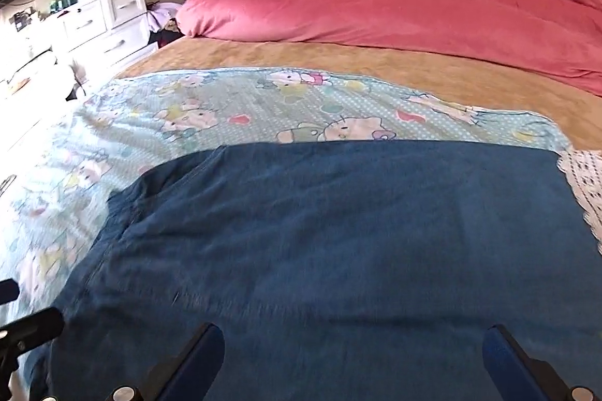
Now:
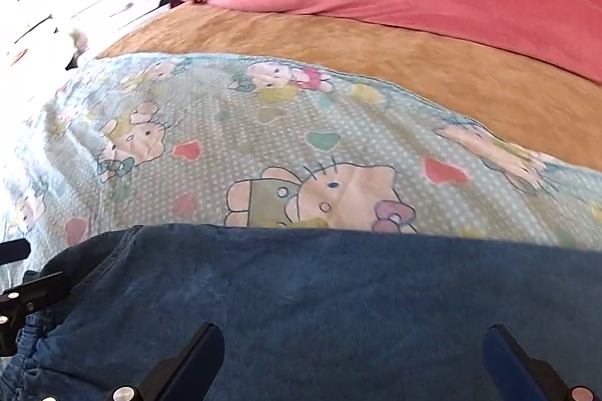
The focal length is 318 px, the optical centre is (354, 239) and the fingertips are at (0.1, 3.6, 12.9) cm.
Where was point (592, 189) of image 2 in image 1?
[511, 122]
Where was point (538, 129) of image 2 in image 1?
[474, 97]
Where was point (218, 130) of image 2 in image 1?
[259, 108]
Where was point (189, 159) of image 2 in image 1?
[242, 123]
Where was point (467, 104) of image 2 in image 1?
[422, 86]
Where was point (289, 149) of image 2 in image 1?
[312, 115]
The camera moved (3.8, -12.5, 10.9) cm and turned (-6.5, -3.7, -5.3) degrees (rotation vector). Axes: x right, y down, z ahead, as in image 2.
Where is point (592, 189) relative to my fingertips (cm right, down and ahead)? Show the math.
Match in image 1: (511, 122)
Lens distortion: too large to triangulate
Estimated depth ≈ 20.4 cm
Right of the camera ≈ 19.5 cm
Down from the camera ≈ -4.1 cm
Offset = (right, down, depth) - fingertips = (19.5, -4.1, 20.4) - (0.1, 3.6, 12.9) = (19.4, -7.7, 7.5) cm
Would the fingertips close on that exact spot? no
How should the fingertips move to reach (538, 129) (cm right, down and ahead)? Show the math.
Match in image 1: (474, 97)
Lens distortion: too large to triangulate
Estimated depth ≈ 25.7 cm
Right of the camera ≈ 17.9 cm
Down from the camera ≈ -10.7 cm
Offset = (right, down, depth) - fingertips = (17.9, -10.7, 25.7) - (0.1, 3.6, 12.9) = (17.8, -14.3, 12.8) cm
Would the fingertips close on that exact spot? no
